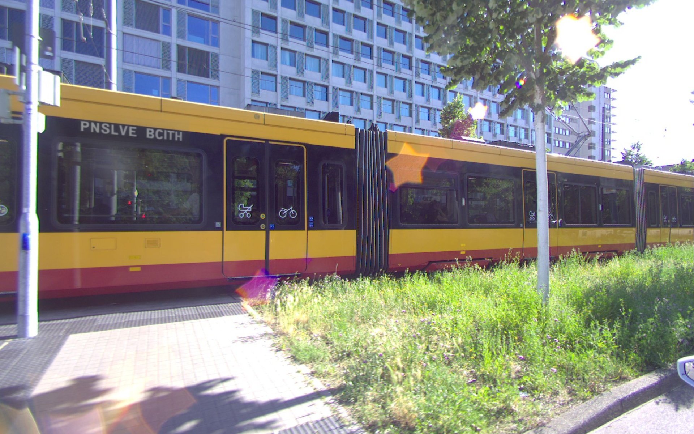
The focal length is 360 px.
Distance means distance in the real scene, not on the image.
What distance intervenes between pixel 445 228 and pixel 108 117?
270 inches

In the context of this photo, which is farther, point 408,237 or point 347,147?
point 408,237

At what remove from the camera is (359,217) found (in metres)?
7.29

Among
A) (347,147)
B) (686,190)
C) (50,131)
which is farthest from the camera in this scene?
(686,190)

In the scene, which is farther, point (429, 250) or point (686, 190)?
point (686, 190)

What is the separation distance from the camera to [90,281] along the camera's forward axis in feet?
17.3

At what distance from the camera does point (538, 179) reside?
192 inches

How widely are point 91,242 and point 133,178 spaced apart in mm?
1090

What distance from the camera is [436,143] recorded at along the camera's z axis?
8.42 m

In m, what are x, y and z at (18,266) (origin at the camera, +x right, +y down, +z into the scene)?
(-4.56, 0.62, 4.90)

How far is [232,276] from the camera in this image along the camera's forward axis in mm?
6272

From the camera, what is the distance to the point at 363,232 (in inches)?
290

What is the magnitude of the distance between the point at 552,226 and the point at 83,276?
1110cm

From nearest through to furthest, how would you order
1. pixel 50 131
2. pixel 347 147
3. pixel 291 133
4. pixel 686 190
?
1. pixel 50 131
2. pixel 291 133
3. pixel 347 147
4. pixel 686 190

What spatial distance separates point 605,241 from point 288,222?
35.6ft

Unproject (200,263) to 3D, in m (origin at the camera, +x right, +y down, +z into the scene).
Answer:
(-2.50, 0.71, 5.97)

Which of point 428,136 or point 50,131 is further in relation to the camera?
point 428,136

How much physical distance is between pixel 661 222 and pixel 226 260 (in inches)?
627

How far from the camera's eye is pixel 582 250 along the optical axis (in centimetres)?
1109

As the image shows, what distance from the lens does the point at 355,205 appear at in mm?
7300

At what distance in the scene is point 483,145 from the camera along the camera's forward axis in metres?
9.13

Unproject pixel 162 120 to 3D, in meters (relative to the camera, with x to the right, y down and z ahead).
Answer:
(-3.01, -1.53, 5.73)

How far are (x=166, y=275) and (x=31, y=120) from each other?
2.62 metres
